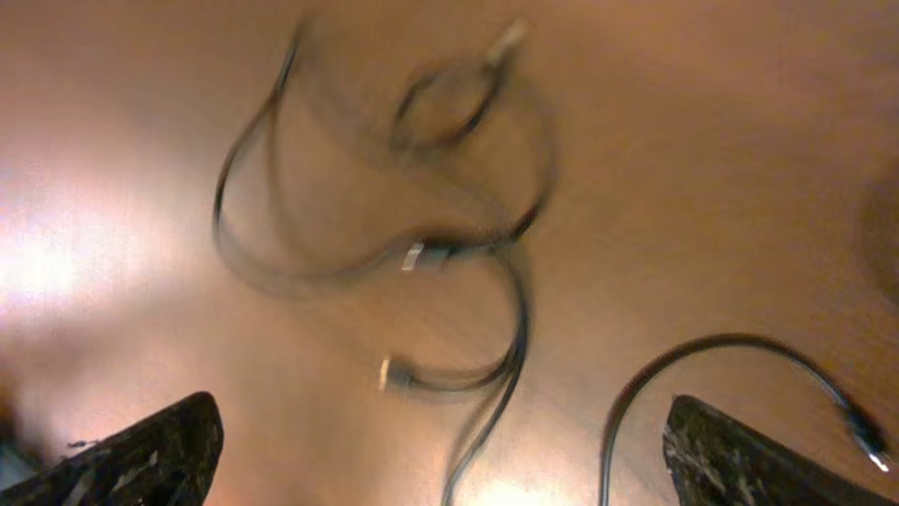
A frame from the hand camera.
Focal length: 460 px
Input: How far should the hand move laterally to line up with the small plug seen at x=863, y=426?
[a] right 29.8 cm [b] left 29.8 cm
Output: a
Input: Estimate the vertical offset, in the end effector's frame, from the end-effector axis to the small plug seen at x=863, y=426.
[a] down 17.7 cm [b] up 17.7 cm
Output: a
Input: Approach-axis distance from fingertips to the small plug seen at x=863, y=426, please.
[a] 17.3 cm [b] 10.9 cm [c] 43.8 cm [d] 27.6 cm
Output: a
